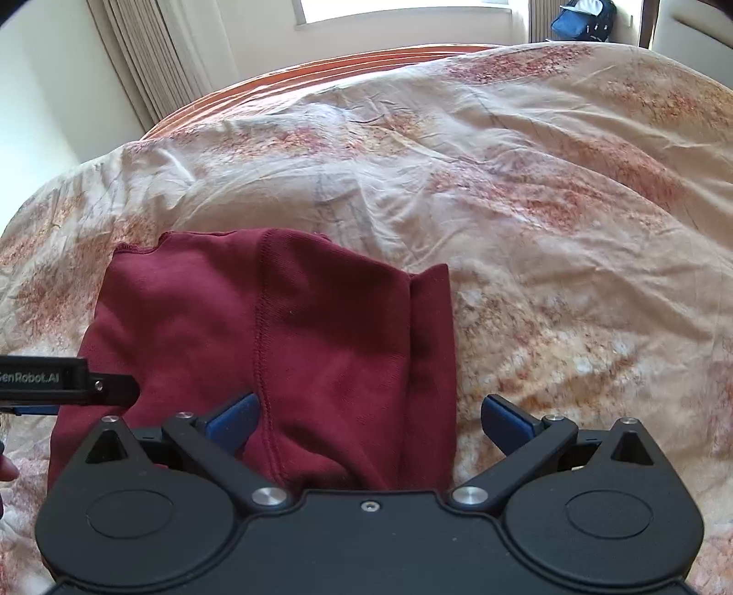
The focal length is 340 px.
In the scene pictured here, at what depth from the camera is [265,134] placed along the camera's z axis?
14.17 inches

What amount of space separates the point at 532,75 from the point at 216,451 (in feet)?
1.81

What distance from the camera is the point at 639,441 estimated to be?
0.219 ft

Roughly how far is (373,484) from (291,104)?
0.55 meters

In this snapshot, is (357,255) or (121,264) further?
(121,264)

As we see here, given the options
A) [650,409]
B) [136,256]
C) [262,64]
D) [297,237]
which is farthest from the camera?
[262,64]

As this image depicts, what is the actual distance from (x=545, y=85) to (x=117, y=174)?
2.129 ft

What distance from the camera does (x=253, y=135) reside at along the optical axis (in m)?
0.36

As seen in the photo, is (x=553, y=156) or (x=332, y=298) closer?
(x=332, y=298)

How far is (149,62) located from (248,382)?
268.8 centimetres

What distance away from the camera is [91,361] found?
0.18 metres

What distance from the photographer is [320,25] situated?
5.473 ft

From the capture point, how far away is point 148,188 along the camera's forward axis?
1.084ft

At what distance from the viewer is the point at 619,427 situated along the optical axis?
0.07 metres

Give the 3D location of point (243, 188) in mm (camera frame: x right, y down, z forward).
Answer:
(-115, -114, 278)

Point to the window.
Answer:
(403, 2)

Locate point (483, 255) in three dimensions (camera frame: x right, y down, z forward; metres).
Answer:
(0.072, -0.039, 0.211)

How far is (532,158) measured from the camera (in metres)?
0.27
